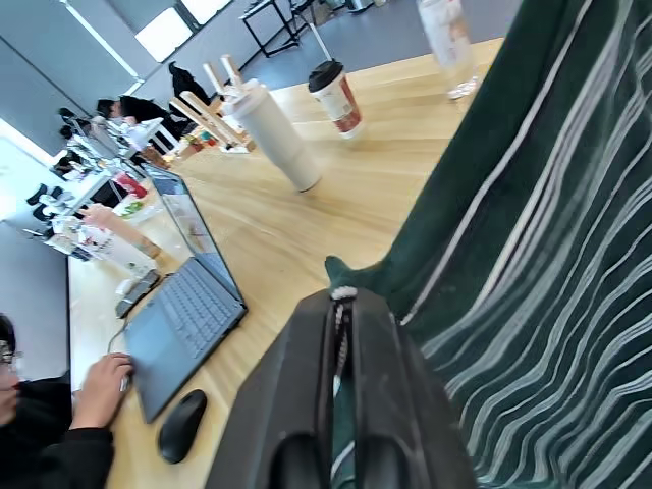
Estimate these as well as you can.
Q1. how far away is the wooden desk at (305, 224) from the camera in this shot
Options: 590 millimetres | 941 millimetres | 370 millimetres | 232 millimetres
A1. 590 millimetres

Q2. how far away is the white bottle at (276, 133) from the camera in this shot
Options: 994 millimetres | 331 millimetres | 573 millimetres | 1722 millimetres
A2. 573 millimetres

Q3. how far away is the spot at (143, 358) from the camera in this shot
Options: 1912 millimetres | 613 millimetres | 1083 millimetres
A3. 613 millimetres

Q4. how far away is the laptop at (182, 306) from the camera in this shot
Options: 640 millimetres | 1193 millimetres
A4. 640 millimetres

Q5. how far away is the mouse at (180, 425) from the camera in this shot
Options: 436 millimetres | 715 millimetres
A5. 436 millimetres

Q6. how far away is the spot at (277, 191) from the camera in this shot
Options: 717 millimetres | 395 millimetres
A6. 717 millimetres

